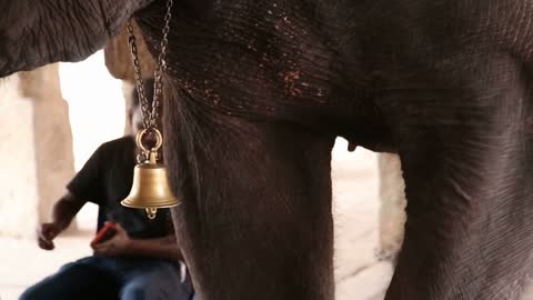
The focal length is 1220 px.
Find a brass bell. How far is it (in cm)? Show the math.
Pixel: (150, 183)
Edge pixels: (146, 130), (150, 218)
Size in pixels = sqrt((150 - 146)^2 + (218 - 130)^2) = 88 px
Real size: about 23.9 cm
Depth = focal length * real size / size in pixels = 1220 * 23.9 / 88 = 331.3 cm
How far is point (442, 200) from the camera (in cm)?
310.2
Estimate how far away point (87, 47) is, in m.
3.04
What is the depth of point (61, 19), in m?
3.01
